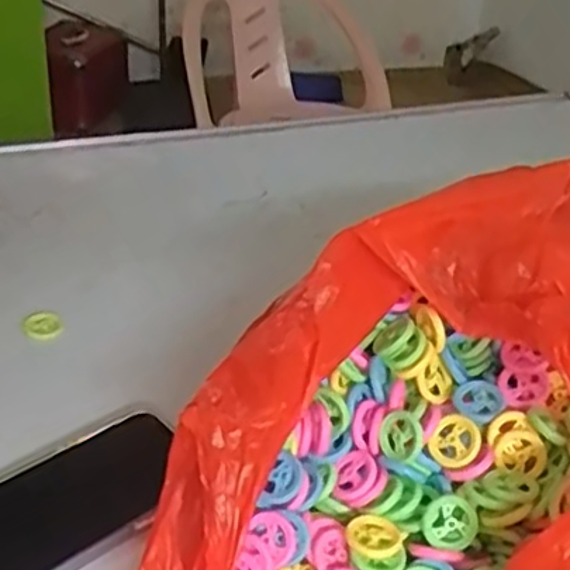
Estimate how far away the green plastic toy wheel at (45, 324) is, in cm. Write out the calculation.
Edges: (21, 326), (63, 326)
Real size ≈ 3.2 cm
Size in pixels = 63 − 21 = 42 px
Focal length ≈ 810 px
Distance from the camera = focal length × real size ÷ size in pixels = 810 × 3.2 ÷ 42 = 61.7 cm
